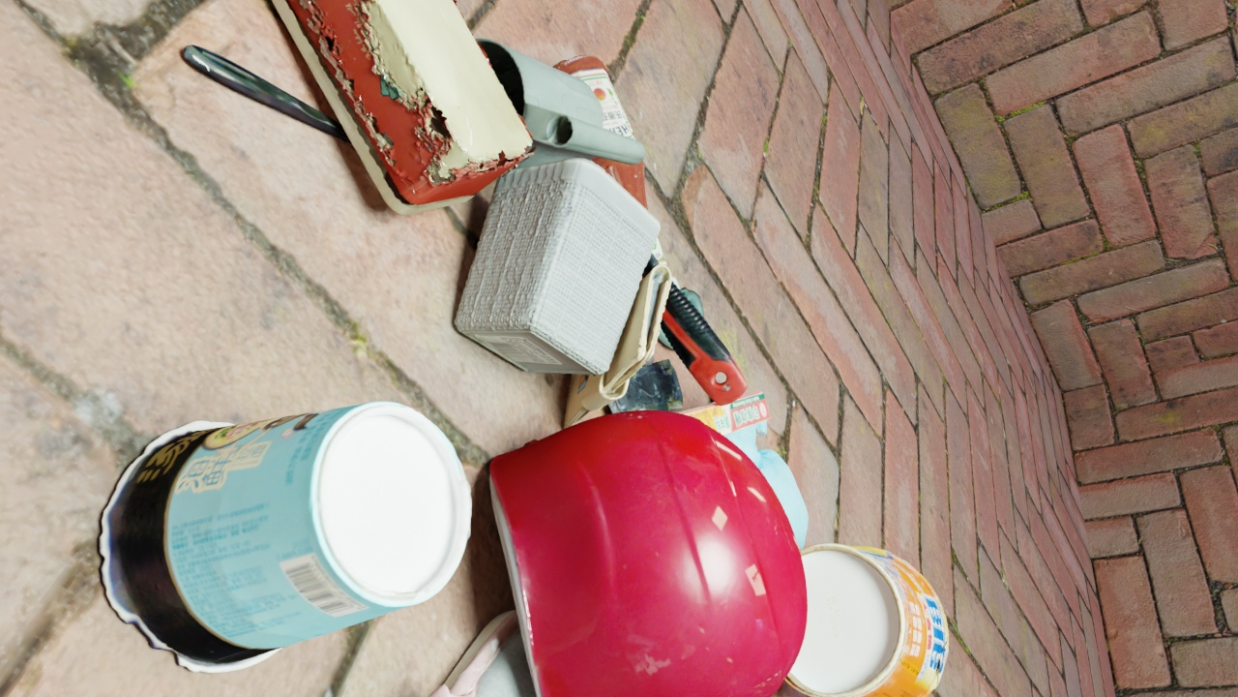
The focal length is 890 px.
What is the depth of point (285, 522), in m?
0.314
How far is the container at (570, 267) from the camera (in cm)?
58.2
